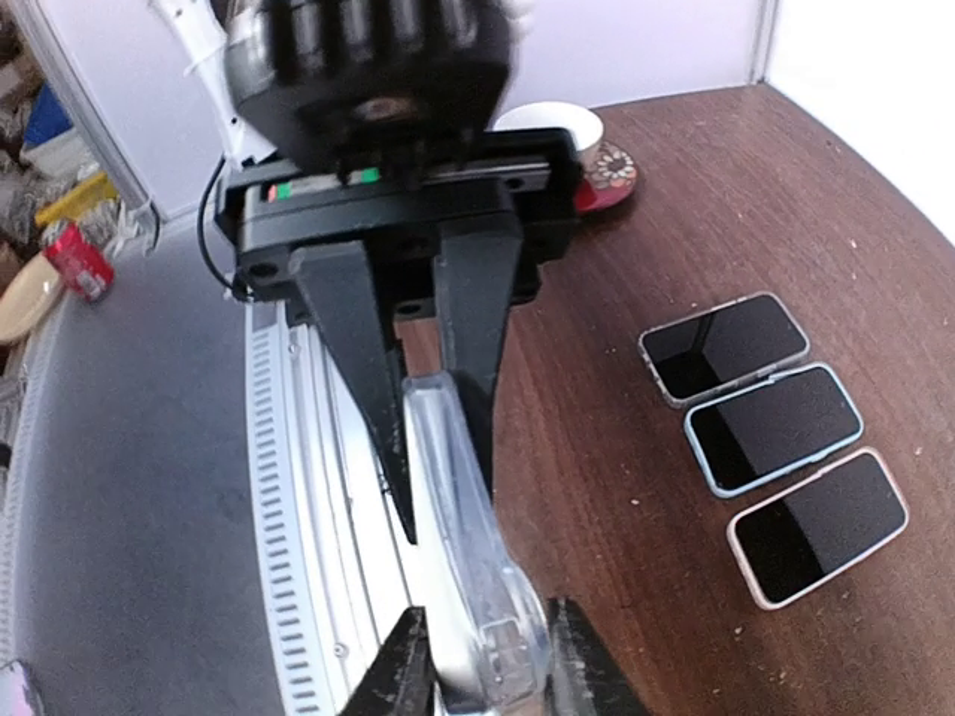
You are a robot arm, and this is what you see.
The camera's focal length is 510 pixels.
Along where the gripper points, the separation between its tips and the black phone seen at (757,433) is 232 mm.
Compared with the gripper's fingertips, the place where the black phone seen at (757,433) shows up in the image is higher.
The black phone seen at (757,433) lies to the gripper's right.
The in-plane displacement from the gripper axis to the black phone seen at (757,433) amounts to 206 mm right and 107 mm down.
